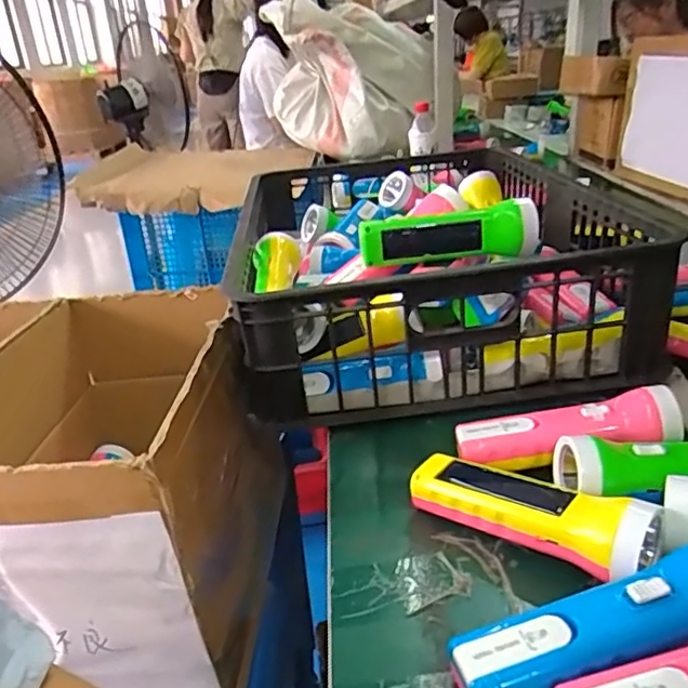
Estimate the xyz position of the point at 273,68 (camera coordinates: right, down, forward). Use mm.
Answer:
(-247, -958, 2308)

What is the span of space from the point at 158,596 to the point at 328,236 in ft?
1.60

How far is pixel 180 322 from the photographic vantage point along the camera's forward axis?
29.38 inches

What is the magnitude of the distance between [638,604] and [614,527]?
0.06m

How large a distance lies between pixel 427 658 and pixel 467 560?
80mm

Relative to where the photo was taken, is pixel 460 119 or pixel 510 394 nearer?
pixel 510 394

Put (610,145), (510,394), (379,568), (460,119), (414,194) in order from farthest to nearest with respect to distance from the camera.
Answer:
1. (460,119)
2. (610,145)
3. (414,194)
4. (510,394)
5. (379,568)

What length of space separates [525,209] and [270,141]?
195.2cm

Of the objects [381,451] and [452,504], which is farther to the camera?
[381,451]

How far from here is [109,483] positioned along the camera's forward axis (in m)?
0.41

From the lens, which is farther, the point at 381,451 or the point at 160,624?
the point at 381,451

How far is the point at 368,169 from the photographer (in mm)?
1058

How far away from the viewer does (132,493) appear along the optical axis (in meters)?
0.42

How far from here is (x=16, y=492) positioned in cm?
42.1

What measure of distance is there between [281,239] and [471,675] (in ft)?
1.73

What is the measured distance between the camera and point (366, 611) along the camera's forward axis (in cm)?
39.0

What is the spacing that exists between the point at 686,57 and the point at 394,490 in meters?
1.01

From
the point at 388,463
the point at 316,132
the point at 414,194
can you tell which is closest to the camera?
the point at 388,463

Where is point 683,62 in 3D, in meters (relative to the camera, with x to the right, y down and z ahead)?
(0.584, -0.484, 1.136)

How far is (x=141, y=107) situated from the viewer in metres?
2.11

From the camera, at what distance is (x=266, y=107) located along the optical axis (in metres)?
2.36

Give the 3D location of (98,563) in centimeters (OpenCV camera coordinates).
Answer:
(-16.9, 15.1, 43.8)

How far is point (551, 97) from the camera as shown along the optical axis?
2.14m
